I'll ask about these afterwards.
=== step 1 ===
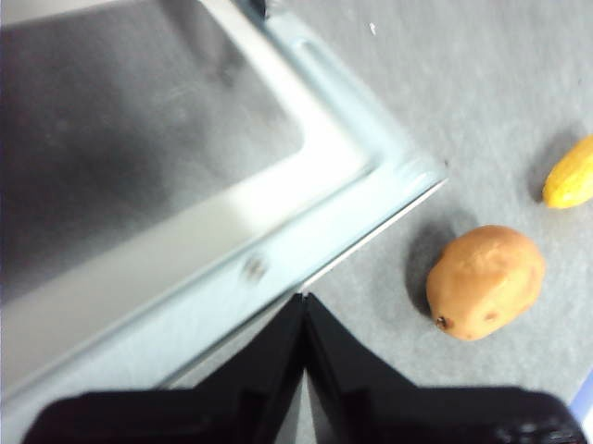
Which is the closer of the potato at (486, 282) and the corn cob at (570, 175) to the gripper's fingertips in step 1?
The potato.
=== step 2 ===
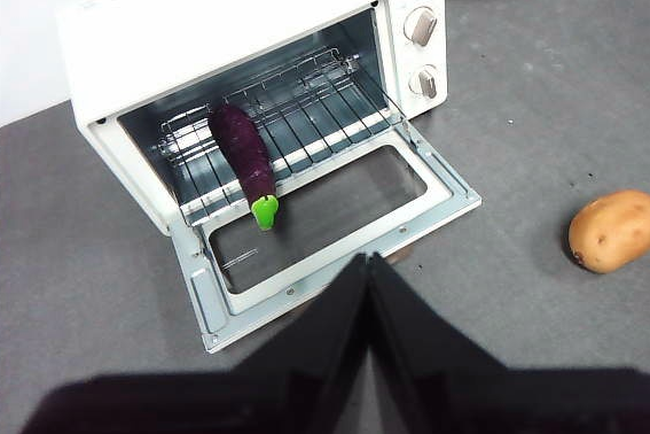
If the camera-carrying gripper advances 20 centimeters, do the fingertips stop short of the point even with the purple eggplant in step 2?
Yes.
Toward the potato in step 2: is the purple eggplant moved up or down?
Down.
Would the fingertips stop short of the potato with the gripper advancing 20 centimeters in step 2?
Yes.
